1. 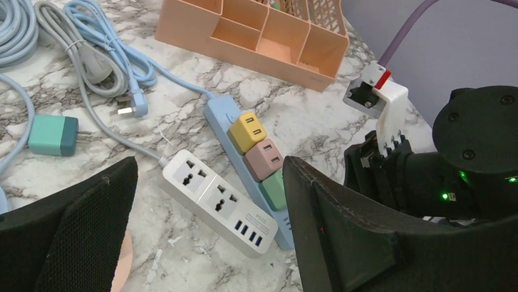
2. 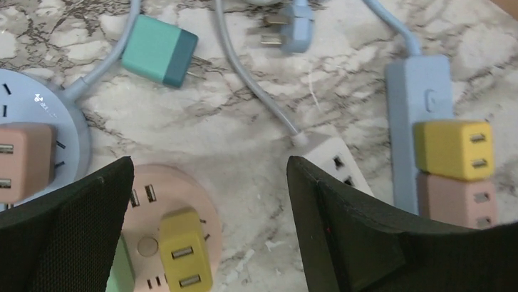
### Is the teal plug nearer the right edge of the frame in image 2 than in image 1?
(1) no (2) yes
2

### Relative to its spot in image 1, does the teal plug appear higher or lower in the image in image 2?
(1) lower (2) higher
2

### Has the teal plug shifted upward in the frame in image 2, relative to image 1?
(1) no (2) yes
2

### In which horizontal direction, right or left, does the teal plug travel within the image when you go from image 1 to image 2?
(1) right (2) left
1

